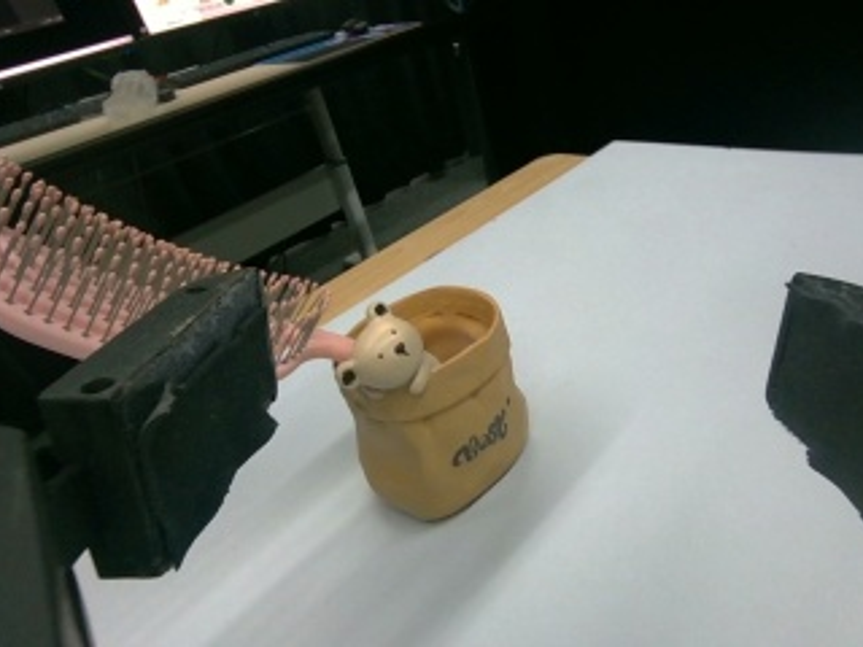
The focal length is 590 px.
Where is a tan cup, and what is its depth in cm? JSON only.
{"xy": [440, 403], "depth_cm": 23.7}
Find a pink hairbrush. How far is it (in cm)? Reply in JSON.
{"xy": [55, 262], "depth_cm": 17.9}
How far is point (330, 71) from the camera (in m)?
1.158
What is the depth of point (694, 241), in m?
0.429
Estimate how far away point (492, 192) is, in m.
0.647
